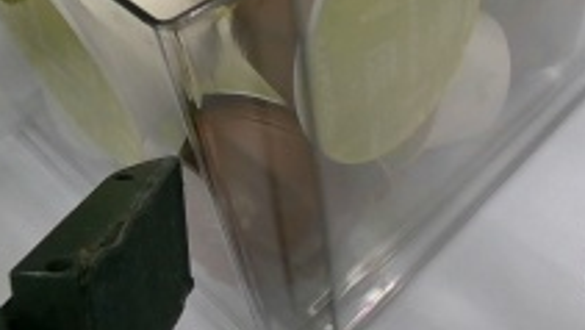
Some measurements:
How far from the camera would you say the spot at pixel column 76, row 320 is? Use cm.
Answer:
~6.7 cm
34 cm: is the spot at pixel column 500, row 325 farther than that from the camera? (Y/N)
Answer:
N
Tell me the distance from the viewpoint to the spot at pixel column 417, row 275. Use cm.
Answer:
~16.7 cm
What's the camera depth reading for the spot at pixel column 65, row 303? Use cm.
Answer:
~6.7 cm
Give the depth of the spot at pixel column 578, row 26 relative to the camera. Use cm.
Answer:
~18.3 cm
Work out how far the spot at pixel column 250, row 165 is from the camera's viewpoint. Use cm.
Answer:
~9.7 cm
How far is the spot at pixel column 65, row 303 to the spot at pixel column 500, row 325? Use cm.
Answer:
~12.1 cm
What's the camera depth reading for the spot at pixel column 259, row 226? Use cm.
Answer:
~11.7 cm
